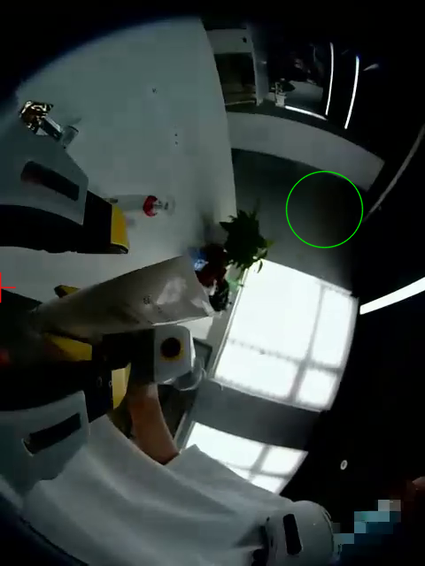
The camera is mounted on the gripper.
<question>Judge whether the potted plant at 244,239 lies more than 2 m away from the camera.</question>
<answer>no</answer>
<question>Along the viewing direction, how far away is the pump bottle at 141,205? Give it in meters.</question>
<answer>approx. 0.31 m</answer>
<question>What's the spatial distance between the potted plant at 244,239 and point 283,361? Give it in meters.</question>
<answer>approx. 1.75 m</answer>
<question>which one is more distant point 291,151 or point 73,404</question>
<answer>point 291,151</answer>
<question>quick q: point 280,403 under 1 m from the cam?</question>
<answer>no</answer>
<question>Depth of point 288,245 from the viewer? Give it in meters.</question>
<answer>approx. 2.28 m</answer>
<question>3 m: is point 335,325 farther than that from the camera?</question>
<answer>no</answer>
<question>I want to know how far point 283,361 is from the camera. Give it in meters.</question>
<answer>approx. 2.11 m</answer>
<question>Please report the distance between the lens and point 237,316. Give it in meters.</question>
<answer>approx. 2.34 m</answer>
